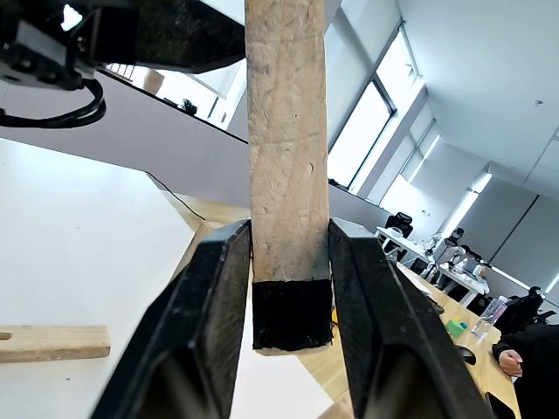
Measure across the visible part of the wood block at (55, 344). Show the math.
Actual size ≈ 4.3 cm
Edges: (55, 326), (55, 360)
Apparent size = 360 − 326 = 34 px
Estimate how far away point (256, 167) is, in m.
0.095
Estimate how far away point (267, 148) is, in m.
0.095
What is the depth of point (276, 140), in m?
0.095
